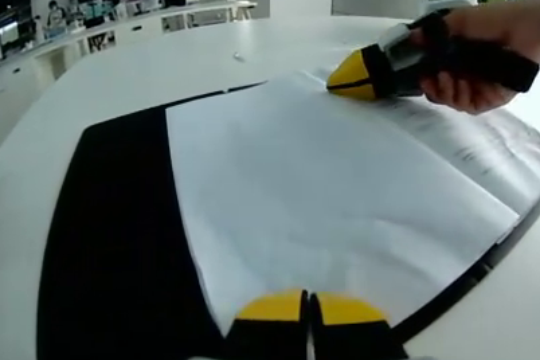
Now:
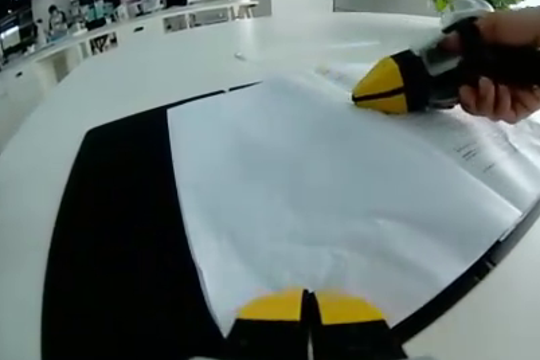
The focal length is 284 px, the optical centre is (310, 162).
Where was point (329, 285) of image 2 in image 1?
[329, 286]
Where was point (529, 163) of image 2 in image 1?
[527, 168]
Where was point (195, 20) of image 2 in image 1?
[193, 21]
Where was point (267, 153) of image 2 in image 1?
[267, 154]
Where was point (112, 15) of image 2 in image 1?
[110, 13]
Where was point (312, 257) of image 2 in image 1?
[312, 258]
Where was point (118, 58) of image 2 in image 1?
[116, 57]
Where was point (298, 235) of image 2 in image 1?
[298, 236]
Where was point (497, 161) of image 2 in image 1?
[495, 166]
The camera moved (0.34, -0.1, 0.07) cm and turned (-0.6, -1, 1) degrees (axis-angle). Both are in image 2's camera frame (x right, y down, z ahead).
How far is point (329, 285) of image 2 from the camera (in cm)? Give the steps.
Match in image 1: (329, 286)
Lens distortion: too large to triangulate
Estimated depth ≈ 12.4 cm
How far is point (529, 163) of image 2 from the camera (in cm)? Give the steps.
Match in image 1: (527, 168)
Lens distortion: too large to triangulate
Estimated depth ≈ 18.7 cm
